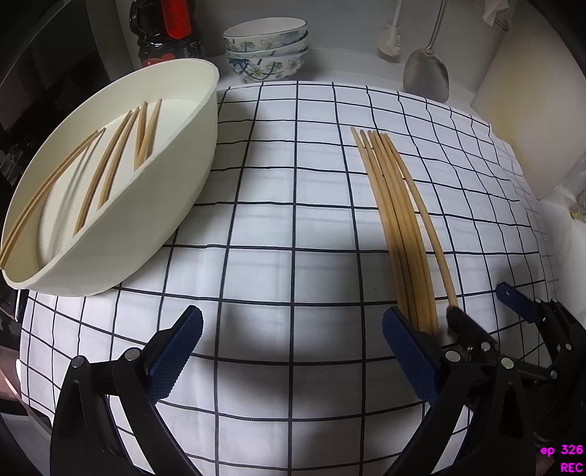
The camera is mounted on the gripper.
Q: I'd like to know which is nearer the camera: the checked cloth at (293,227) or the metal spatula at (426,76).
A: checked cloth
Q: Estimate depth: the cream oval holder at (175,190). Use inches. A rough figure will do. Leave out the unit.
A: 5
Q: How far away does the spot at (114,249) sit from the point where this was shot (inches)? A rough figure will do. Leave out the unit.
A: 4
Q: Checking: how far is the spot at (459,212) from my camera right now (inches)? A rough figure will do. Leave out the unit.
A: 7
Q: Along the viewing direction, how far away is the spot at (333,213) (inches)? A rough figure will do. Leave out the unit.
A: 7
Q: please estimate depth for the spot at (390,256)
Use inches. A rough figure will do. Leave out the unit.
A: 6
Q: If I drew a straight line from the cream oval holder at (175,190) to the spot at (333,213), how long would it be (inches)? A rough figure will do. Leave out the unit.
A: 5
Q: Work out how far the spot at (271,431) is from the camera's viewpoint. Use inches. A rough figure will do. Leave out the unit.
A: 4
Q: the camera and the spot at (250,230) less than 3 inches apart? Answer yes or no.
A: no
